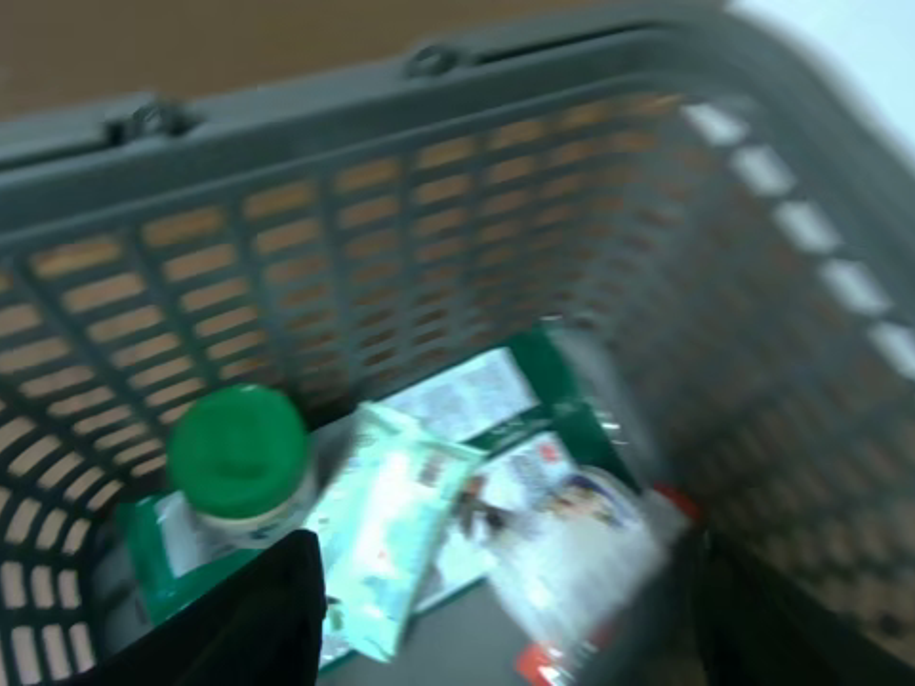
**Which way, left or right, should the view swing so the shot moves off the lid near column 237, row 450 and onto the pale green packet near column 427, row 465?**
right

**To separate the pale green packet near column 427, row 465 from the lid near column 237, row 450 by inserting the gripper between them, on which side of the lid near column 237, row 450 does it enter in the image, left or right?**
right

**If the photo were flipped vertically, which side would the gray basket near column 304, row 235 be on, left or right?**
left

